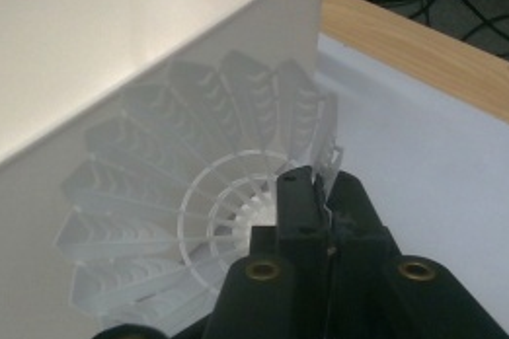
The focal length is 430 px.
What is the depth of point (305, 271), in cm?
7.9
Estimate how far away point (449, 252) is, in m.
0.256
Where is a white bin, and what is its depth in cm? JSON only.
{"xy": [6, 32], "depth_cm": 26.8}
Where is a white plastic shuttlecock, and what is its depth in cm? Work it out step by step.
Pixel: (170, 188)
Endpoints: (71, 299), (295, 65)
Apparent size = √((295 - 71)² + (299 - 65)²) = 324 px
True size ≈ 11.4 cm
Distance = focal length · true size / apparent size = 430 · 11.4 / 324 = 15.1 cm
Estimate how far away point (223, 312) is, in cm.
6.3
